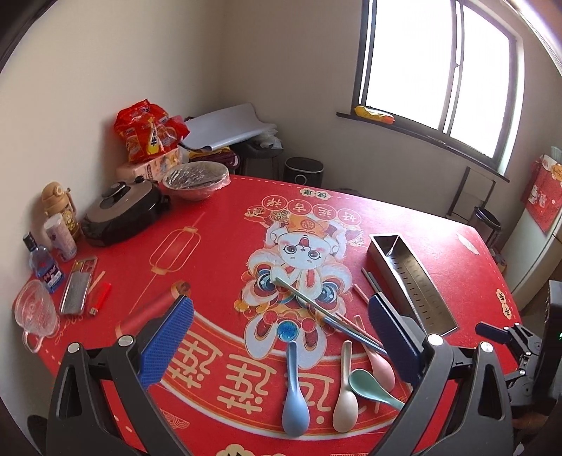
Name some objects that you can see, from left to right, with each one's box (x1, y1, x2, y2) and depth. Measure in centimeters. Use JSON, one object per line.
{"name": "black electric pot", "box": [81, 176, 170, 246], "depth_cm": 44.6}
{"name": "red snack bag", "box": [114, 100, 189, 163], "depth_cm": 56.7}
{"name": "plastic-covered bowl", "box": [162, 161, 230, 201], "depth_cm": 56.1}
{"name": "chopstick", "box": [273, 277, 387, 356], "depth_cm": 31.5}
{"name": "green spoon", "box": [348, 369, 405, 410], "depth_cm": 24.2}
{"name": "pink spoon", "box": [354, 315, 395, 393], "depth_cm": 25.0}
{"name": "metal cutlery tray", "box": [368, 234, 458, 335], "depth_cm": 37.9}

